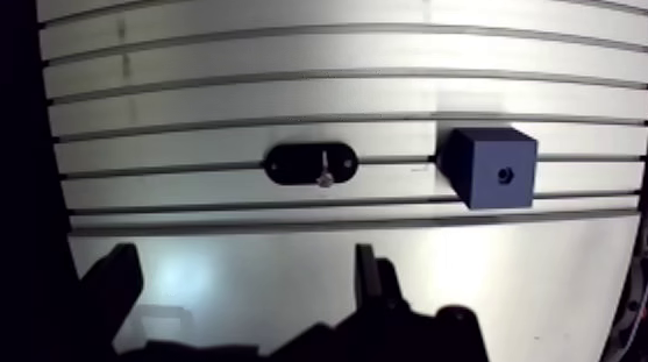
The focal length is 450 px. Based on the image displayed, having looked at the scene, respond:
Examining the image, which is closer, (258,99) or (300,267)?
(258,99)

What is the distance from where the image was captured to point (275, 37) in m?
0.465

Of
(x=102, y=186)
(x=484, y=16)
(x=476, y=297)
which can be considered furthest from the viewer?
(x=476, y=297)

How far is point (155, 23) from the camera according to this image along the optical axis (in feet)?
1.503

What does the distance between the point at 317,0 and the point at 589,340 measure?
0.625 meters

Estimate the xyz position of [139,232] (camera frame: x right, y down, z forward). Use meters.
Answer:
(-0.233, 0.063, 0.526)

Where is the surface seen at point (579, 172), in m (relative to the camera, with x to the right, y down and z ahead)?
(0.331, -0.014, 0.510)

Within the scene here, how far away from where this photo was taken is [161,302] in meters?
0.553

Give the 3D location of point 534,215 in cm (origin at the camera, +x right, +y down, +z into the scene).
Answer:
(27.0, 4.3, 52.6)

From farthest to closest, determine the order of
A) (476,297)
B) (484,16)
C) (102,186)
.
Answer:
(476,297), (102,186), (484,16)

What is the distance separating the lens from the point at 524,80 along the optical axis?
1.566 feet

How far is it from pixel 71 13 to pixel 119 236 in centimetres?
28.8

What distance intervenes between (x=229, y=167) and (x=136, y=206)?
13.3 cm

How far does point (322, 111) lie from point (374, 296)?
380 millimetres

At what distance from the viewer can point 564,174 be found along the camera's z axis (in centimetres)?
51.0

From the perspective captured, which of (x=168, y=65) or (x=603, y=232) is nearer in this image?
(x=168, y=65)

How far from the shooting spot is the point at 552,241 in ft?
1.731

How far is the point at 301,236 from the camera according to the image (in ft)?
1.717

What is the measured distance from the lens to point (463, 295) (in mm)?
549

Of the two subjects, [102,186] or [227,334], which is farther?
[227,334]

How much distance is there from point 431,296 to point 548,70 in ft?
1.046

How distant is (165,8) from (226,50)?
0.289ft

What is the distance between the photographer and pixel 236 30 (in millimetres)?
462
